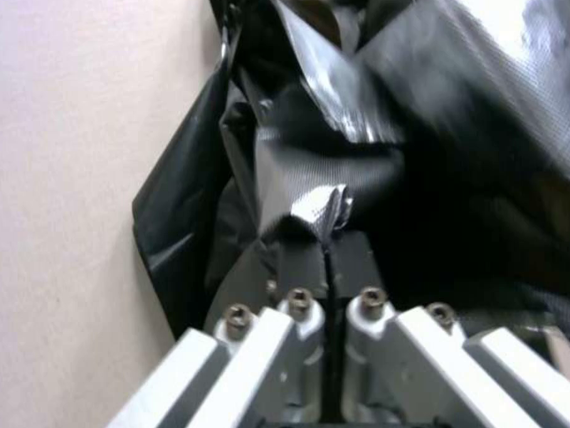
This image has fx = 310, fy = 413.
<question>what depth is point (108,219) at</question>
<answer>21 centimetres</answer>
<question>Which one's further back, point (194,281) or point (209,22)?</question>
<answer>point (209,22)</answer>
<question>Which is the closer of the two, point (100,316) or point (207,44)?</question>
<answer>point (100,316)</answer>
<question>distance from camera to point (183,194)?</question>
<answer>21 centimetres</answer>
